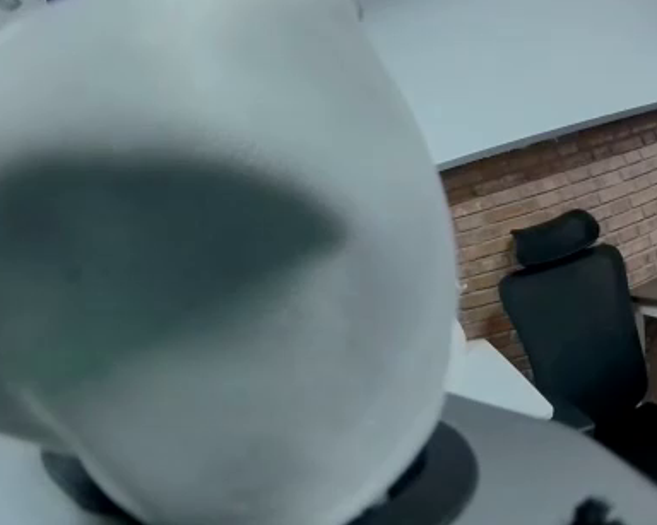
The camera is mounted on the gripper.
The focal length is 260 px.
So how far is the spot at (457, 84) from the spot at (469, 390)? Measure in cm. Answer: 109.2 centimetres
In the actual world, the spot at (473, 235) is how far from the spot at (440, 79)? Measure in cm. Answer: 65.2 centimetres
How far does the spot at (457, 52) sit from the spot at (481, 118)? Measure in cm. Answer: 33.9 centimetres
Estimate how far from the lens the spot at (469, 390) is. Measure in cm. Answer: 66.3 centimetres
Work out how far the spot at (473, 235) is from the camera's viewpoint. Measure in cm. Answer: 106.6 centimetres
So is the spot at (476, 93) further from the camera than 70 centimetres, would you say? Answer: yes
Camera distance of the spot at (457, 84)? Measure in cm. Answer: 93.5 centimetres
